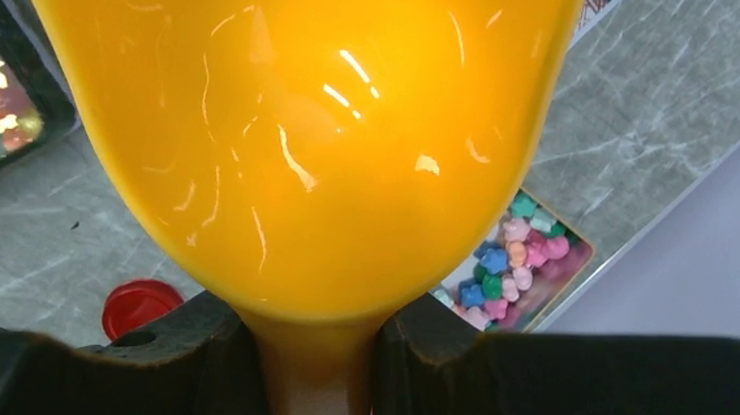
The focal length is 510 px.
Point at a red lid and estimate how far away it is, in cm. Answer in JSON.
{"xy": [140, 302], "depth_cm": 40.7}
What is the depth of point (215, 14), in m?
0.07
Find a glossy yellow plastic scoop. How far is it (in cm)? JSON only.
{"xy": [310, 61], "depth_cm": 6.6}
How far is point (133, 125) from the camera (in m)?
0.07
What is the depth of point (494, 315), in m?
0.45
